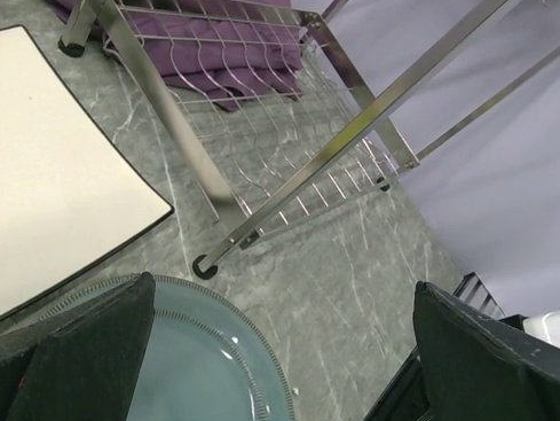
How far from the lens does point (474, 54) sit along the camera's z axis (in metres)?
0.663

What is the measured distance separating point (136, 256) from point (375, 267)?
0.323m

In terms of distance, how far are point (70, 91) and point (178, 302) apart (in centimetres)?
21.9

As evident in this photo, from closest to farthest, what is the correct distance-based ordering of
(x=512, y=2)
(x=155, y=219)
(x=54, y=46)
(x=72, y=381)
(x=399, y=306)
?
(x=72, y=381)
(x=512, y=2)
(x=155, y=219)
(x=54, y=46)
(x=399, y=306)

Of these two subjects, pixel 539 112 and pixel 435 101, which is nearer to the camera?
pixel 539 112

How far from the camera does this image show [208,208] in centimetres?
47.2

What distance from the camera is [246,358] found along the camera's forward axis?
0.377 m

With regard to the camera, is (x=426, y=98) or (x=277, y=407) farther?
(x=426, y=98)

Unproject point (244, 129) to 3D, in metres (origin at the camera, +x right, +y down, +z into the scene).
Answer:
(-0.044, -0.101, 0.572)

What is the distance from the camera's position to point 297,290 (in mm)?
488

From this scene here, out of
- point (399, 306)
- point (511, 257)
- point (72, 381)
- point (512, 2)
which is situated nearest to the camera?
point (72, 381)

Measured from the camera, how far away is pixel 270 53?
24.57 inches

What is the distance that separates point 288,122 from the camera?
2.093 feet

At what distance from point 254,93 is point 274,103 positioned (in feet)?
0.181

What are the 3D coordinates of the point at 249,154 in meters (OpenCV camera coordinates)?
(-0.037, -0.068, 0.554)

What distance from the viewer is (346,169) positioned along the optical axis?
0.668 meters

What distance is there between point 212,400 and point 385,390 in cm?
23.1

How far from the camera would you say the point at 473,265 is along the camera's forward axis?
0.752 metres

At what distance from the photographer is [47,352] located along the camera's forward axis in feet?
0.292

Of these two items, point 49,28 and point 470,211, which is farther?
point 470,211

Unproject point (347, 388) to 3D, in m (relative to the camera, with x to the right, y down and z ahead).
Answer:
(0.072, 0.188, 0.462)

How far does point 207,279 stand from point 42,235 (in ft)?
0.478

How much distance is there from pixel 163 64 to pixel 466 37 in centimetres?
34.8
